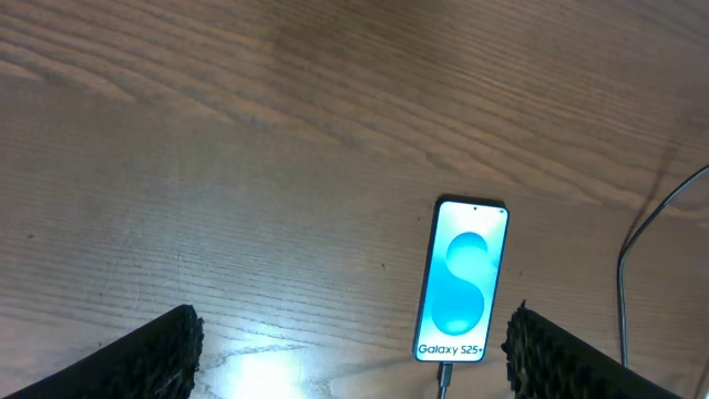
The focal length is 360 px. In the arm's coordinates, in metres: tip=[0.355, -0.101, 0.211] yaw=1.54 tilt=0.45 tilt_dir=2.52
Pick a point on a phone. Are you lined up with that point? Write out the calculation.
Phone: pixel (471, 220)
Spot straight below the gripper: (288, 218)
Gap right in the image ≈ 0.167 m
Gap up in the image ≈ -0.003 m
Image right, in the arm's axes = (cos(yaw), sin(yaw)) = (cos(1.54), sin(1.54)) = (0.031, 1.000)
Image up, in the arm's axes = (-sin(yaw), cos(yaw)) = (-1.000, 0.031)
Move = gap right · image right + gap up · image up = 0.167 · (0.031, 1.000) + (-0.003) · (-1.000, 0.031) = (0.008, 0.167) m
Goal = tip + move = (0.355, -0.101) + (0.008, 0.167) = (0.363, 0.066) m
Length of the move = √(0.008² + 0.167²) = 0.167 m
Lined up (within 0.02 m)? 0.167 ≥ 0.02, so no
